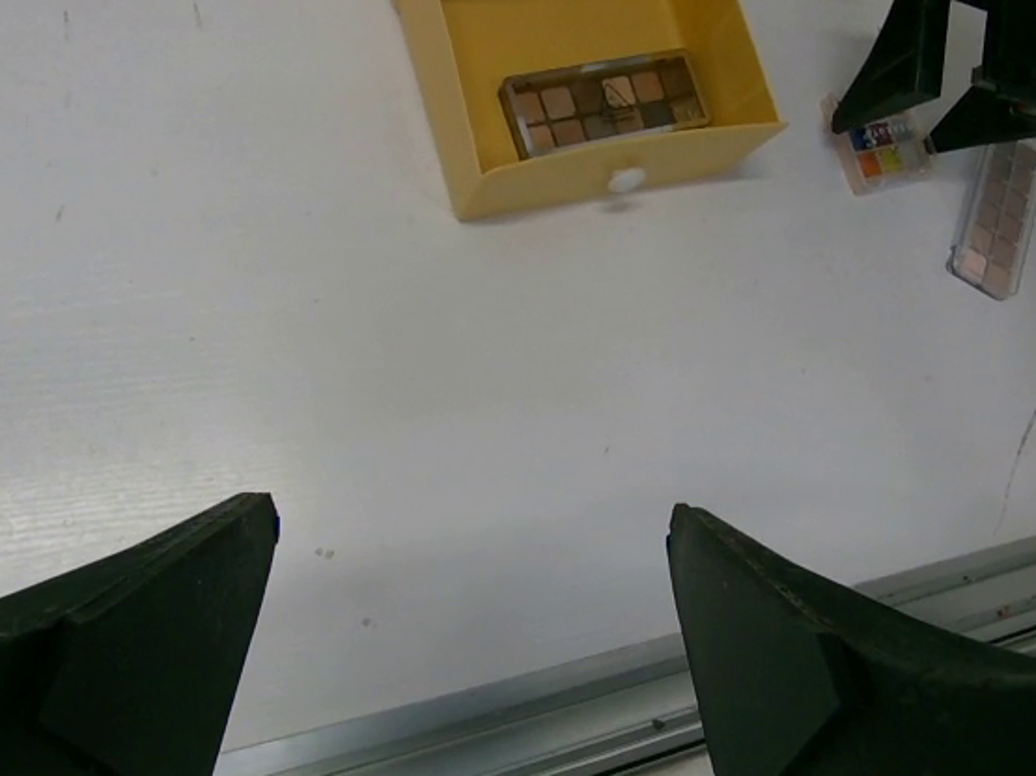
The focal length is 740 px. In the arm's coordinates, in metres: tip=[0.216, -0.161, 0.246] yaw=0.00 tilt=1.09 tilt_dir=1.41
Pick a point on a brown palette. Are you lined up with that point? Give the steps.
Brown palette: pixel (607, 105)
Spot straight below the gripper: (352, 547)
Error right in the picture ≈ 0.138 m
Error up in the picture ≈ 0.266 m
Picture right, in the arm's axes = (cos(yaw), sin(yaw)) = (cos(0.00), sin(0.00)) = (1.000, 0.000)
Picture up, in the arm's axes = (-sin(yaw), cos(yaw)) = (0.000, 1.000)
Move = error right × picture right + error up × picture up = 0.138 × (1.000, 0.000) + 0.266 × (0.000, 1.000) = (0.138, 0.266) m
Goal = tip + move = (0.216, -0.161) + (0.138, 0.266) = (0.354, 0.105) m
Length of the move = √(0.138² + 0.266²) = 0.300 m
Lined up (within 0.02 m)? 0.300 ≥ 0.02, so no
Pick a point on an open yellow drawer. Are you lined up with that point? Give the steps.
Open yellow drawer: pixel (534, 189)
Spot straight below the gripper: (352, 547)
Error right in the picture ≈ 0.085 m
Error up in the picture ≈ 0.191 m
Picture right, in the arm's axes = (cos(yaw), sin(yaw)) = (cos(0.00), sin(0.00)) = (1.000, 0.000)
Picture up, in the arm's axes = (-sin(yaw), cos(yaw)) = (0.000, 1.000)
Move = error right × picture right + error up × picture up = 0.085 × (1.000, 0.000) + 0.191 × (0.000, 1.000) = (0.085, 0.191) m
Goal = tip + move = (0.216, -0.161) + (0.085, 0.191) = (0.301, 0.030) m
Length of the move = √(0.085² + 0.191²) = 0.209 m
Lined up (within 0.02 m)? 0.209 ≥ 0.02, so no
